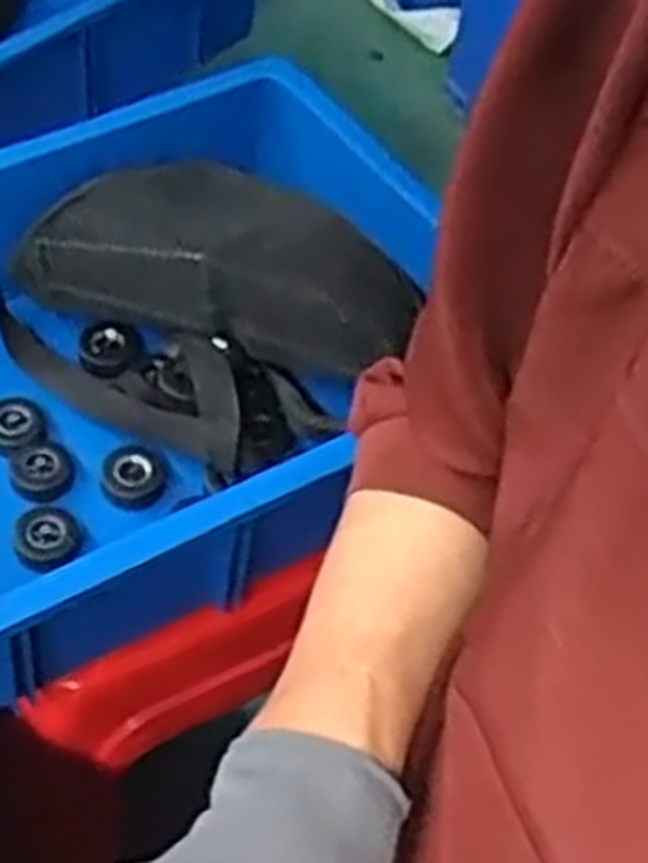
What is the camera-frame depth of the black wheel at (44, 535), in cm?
69.6
